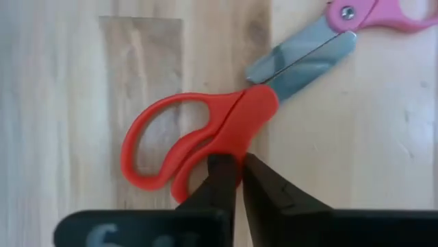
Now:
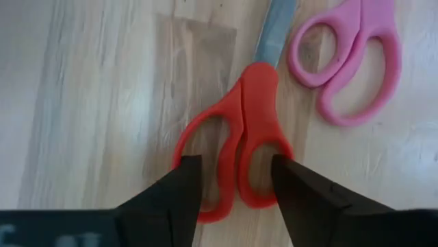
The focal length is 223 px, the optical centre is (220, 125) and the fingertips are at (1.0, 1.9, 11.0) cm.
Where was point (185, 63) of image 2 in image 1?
[136, 61]
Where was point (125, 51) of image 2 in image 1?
[75, 58]
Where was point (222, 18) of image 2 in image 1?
[165, 10]
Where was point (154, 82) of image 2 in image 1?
[108, 85]
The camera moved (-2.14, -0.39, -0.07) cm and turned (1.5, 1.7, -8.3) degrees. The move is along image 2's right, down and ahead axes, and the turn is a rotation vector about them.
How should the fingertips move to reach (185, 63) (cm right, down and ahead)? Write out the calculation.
Match in image 1: (136, 61)
Lens distortion: small
Corrected for the turn = (136, 61) rotated by (-1.5, -1.7, 8.3) degrees = (139, 55)
Disparity in x = 139 − 185 = -46 px
Pixels from centre = 139 − 220 = -81 px
Depth = (focal length × move right − pixels from centre × move ahead) / disparity = (223 × (-2.14) − (-81) × (-0.07)) / (-46) = (-477.22 − 5.67) / (-46) = -482.89 / (-46) = 10.5 cm
Right of the camera = (x − centre x) × depth / focal length = (185 − 220) × 10.5 / 223 = -1.6 cm
Down from the camera = (y − centre y) × depth / focal length = (63 − 125) × 10.5 / 223 = -2.9 cm
From the fingertips = (right, down, depth) − fingertips = (-1.6, -2.9, 10.5) − (1.0, 1.9, 11.0) = (-2.6, -4.8, -0.5) cm
Between the fingers? no
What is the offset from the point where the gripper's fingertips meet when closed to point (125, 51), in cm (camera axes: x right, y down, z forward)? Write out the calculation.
Match in image 1: (75, 58)
Lens distortion: small
Corrected for the turn = (75, 58) rotated by (-1.5, -1.7, 8.3) degrees = (78, 42)
Disparity in x = 78 − 125 = -47 px
Pixels from centre = 78 − 220 = -142 px
Depth = (focal length × move right − pixels from centre × move ahead) / disparity = (223 × (-2.14) − (-142) × (-0.07)) / (-47) = (-477.22 − 9.94) / (-47) = -487.16 / (-47) = 10.4 cm
Right of the camera = (x − centre x) × depth / focal length = (125 − 220) × 10.4 / 223 = -4.4 cm
Down from the camera = (y − centre y) × depth / focal length = (51 − 125) × 10.4 / 223 = -3.5 cm
From the fingertips = (right, down, depth) − fingertips = (-4.4, -3.5, 10.4) − (1.0, 1.9, 11.0) = (-5.4, -5.4, -0.6) cm
Between the fingers? no
